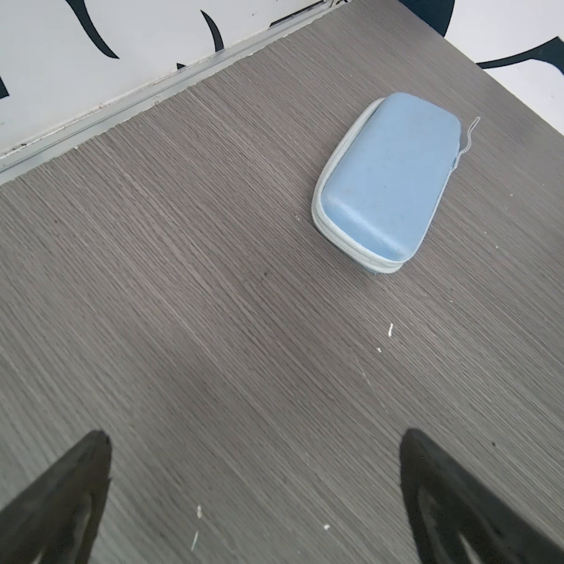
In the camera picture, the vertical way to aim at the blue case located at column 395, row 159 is up.
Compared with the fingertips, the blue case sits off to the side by 113 mm right.
